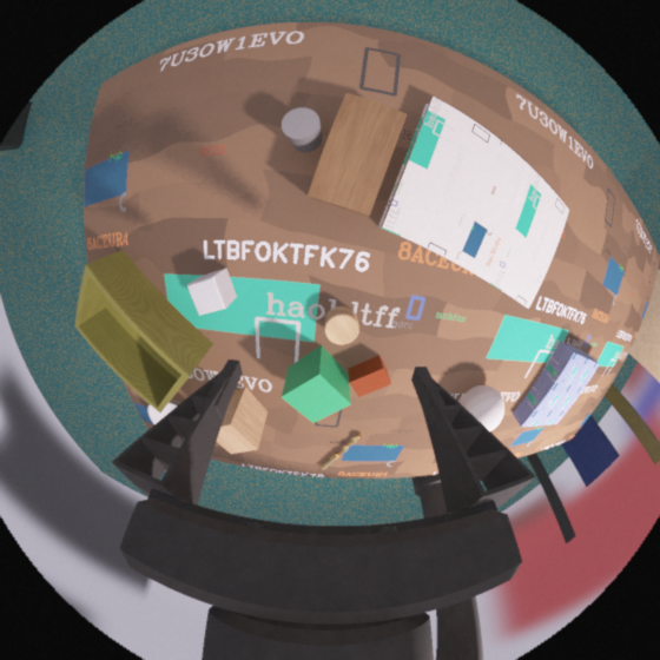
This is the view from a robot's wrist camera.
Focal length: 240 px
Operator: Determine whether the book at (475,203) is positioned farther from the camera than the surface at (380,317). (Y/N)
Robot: N
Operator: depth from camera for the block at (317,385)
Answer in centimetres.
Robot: About 21 centimetres from the camera.
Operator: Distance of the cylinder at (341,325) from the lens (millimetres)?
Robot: Roughly 216 millimetres from the viewpoint.
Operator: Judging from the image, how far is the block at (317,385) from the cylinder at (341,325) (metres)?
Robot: Approximately 0.06 metres.
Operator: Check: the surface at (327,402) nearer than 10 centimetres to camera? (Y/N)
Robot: N
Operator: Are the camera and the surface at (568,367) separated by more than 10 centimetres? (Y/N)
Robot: Y
